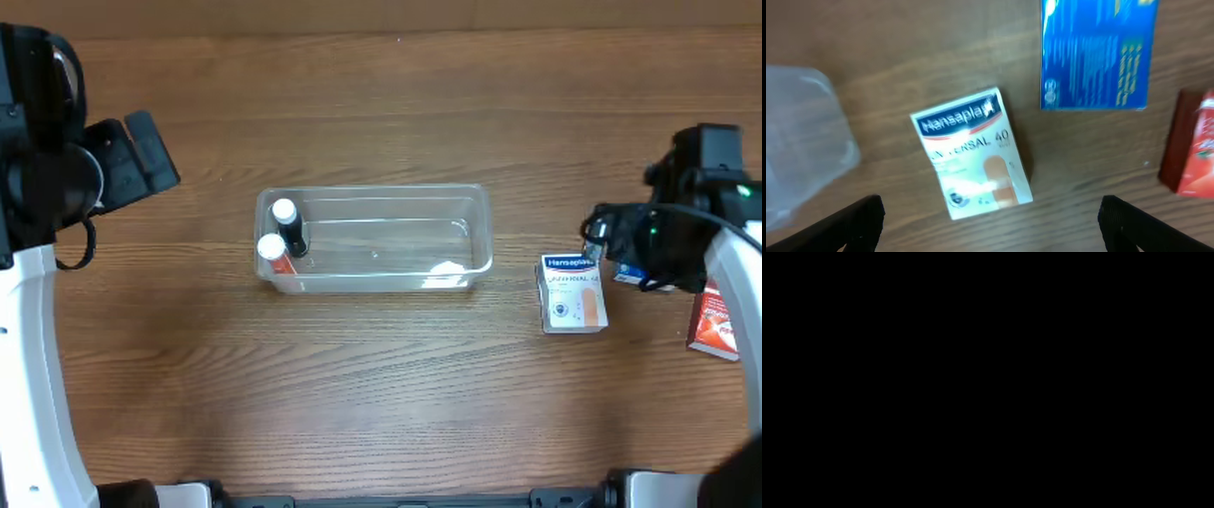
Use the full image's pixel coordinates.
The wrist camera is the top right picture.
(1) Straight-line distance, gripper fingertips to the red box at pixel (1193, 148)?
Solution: 18.3 centimeters
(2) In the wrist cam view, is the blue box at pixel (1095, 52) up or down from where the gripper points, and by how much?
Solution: 5.0 centimeters up
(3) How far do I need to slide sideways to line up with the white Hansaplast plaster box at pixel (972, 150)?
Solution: 1.3 centimeters to the left
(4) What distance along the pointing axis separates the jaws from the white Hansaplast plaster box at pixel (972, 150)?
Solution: 9.6 centimeters
